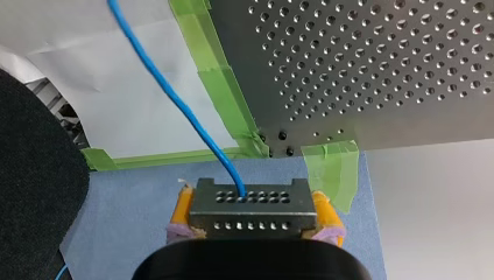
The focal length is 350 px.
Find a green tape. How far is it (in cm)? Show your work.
Pixel: (331, 159)
Edges: (329, 143), (337, 208)
Size in pixels = sqrt((337 - 329)^2 + (208 - 143)^2) = 65 px
True size: about 8.3 cm
Depth = focal length * true size / size in pixels = 350 * 8.3 / 65 = 44.7 cm
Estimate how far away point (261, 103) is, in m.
0.426
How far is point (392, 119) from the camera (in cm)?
40.0
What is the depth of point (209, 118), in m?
0.468
